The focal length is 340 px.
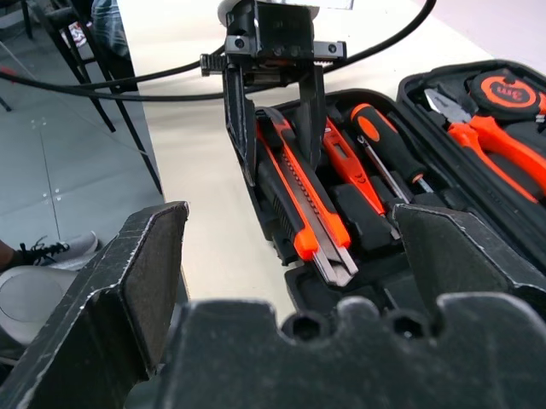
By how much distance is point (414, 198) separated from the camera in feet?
0.763

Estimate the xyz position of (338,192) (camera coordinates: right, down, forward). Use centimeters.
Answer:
(4.8, -0.8, 23.2)

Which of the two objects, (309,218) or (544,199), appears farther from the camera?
(544,199)

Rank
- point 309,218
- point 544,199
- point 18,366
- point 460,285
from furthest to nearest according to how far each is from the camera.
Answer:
point 544,199
point 309,218
point 460,285
point 18,366

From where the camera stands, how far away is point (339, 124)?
0.911 ft

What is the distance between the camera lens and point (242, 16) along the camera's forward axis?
20.5cm

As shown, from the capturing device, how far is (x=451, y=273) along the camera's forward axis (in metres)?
0.073

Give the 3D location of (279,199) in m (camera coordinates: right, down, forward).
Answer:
(0.006, -0.003, 0.202)

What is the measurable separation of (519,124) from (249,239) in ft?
0.783

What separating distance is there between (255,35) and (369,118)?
0.398 feet

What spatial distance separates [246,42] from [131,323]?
187mm

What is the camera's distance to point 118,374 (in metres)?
0.062

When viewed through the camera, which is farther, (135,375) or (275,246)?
(275,246)

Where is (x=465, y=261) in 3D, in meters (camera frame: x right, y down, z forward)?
(0.040, 0.012, 0.068)

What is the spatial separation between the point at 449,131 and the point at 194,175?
20.8cm

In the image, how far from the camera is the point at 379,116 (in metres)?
0.274

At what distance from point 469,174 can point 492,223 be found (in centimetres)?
3.9

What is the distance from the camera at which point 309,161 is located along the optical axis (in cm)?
22.5

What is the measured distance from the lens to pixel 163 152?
0.297 metres

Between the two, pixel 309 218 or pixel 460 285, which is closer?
pixel 460 285

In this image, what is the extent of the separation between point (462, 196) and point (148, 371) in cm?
23.6

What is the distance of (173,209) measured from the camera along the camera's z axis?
90mm

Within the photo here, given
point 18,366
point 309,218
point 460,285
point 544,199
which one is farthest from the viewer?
point 544,199
